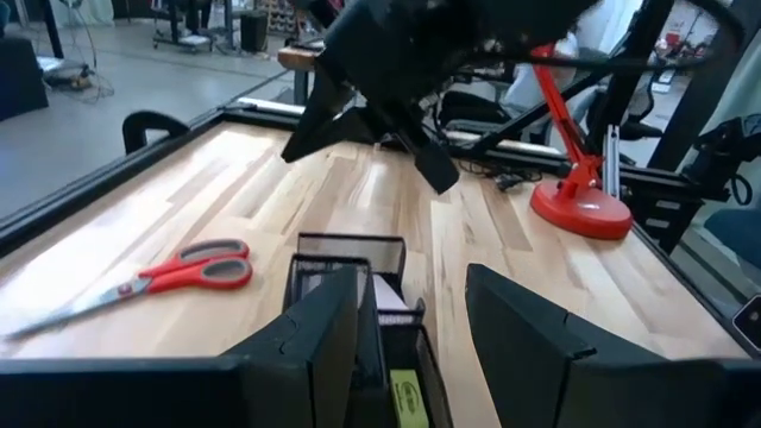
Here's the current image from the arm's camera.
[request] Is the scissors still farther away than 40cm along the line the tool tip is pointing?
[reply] nope
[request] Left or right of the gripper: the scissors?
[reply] left
